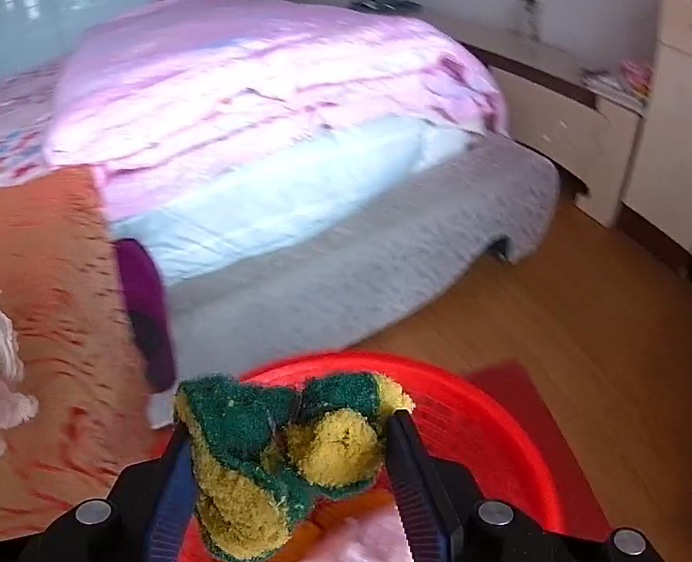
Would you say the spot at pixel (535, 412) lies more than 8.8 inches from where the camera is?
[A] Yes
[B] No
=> A
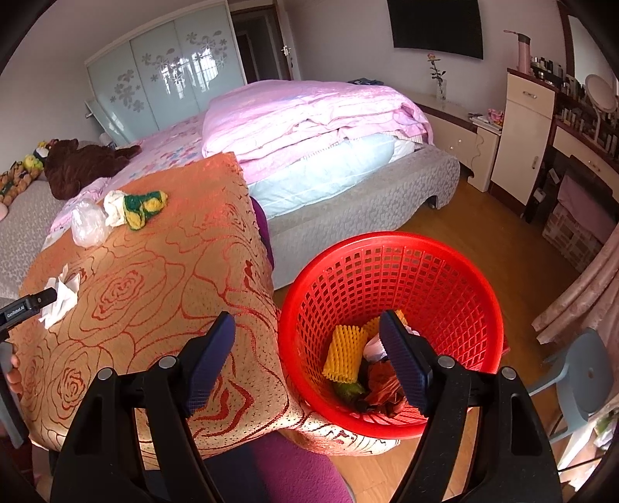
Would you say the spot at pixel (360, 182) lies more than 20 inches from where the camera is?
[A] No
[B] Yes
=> B
